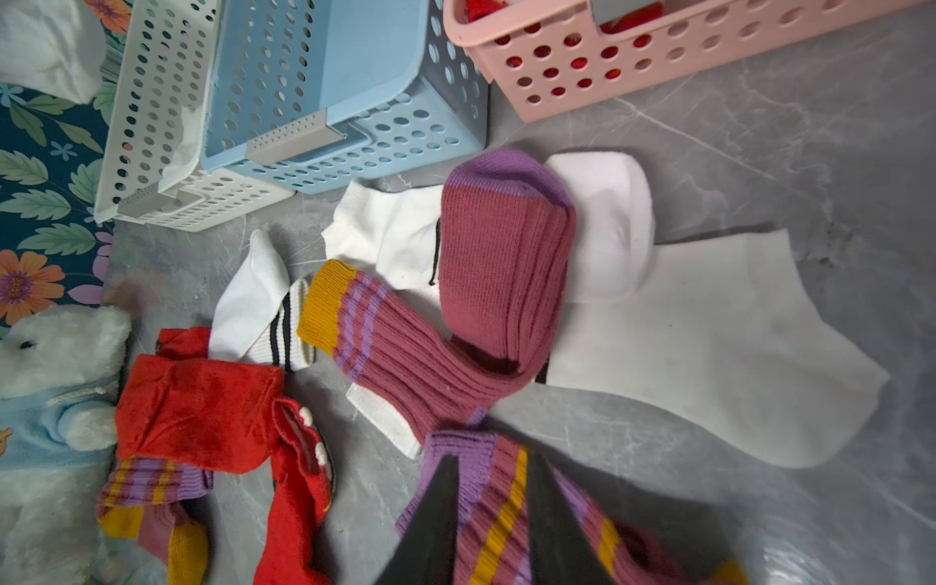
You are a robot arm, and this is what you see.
1. How far do I shift left or right to line up with the maroon sock at (505, 512)?
right 12 mm
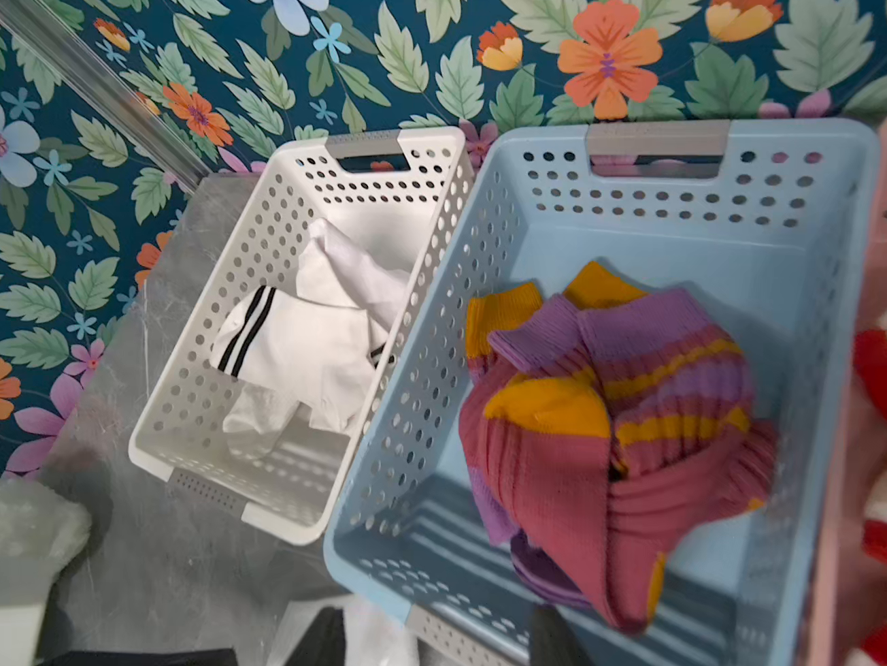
2. How far do I shift left or right to line up with the maroon socks at (597, 432)?
right 91 mm
